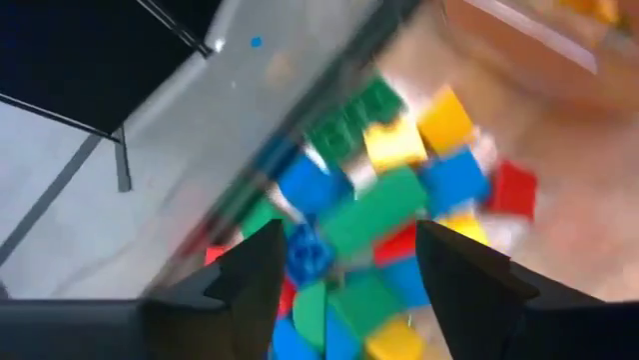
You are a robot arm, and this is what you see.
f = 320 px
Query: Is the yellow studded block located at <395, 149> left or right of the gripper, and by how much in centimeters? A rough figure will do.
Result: right by 3 centimeters
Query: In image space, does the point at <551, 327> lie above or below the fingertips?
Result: below
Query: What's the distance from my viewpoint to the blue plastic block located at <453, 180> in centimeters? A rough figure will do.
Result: 18 centimeters
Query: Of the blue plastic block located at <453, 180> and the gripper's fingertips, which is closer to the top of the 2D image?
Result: the blue plastic block located at <453, 180>
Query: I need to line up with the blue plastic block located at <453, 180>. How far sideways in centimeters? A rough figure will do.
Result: right by 6 centimeters
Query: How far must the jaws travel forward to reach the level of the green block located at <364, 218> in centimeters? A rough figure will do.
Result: 7 centimeters
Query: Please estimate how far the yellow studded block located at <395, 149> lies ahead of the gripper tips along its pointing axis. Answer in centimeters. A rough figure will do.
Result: 9 centimeters
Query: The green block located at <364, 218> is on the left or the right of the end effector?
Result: right
